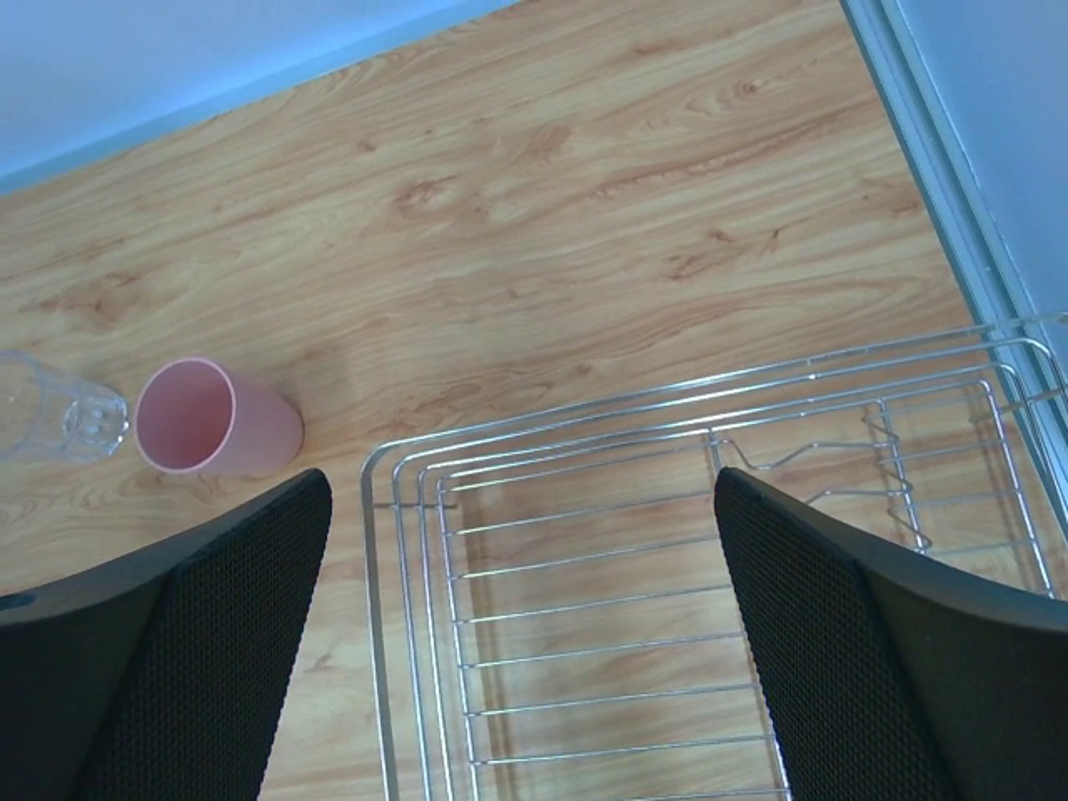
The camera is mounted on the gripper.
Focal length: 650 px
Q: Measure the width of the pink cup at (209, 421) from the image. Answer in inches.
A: That'd be about 2.9 inches.
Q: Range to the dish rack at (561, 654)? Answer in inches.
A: Roughly 17.5 inches from the viewpoint.
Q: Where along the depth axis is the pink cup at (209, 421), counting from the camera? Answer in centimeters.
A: Maybe 48.4 centimeters.
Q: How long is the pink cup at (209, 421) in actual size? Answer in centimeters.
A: 11.3 centimeters end to end.
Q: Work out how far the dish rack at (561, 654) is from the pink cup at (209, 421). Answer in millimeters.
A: I get 310 millimeters.
